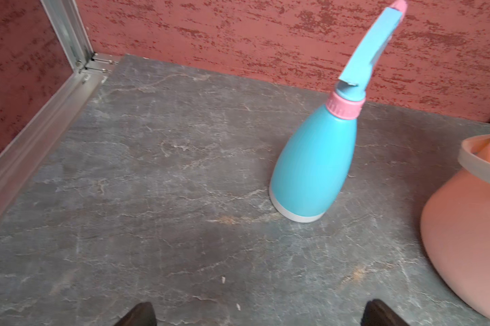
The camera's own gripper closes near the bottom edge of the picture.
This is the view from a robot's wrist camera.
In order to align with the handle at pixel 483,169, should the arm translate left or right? Easy: right.
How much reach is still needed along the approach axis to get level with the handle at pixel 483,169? Around 0.115 meters forward.
